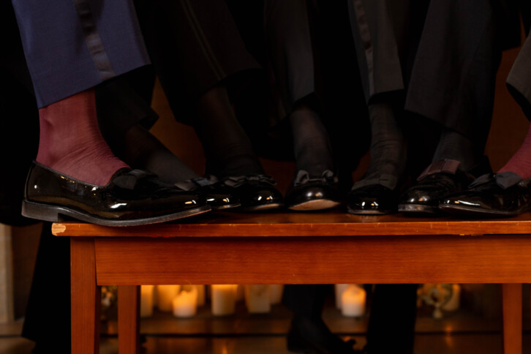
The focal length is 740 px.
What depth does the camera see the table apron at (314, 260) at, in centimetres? 107.3 centimetres
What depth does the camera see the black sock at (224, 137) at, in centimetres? 131.1 centimetres
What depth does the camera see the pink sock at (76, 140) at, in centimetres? 108.2 centimetres
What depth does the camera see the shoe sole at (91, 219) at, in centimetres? 104.3 centimetres
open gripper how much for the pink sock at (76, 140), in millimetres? 101 millimetres
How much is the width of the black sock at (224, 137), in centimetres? 7.7 centimetres
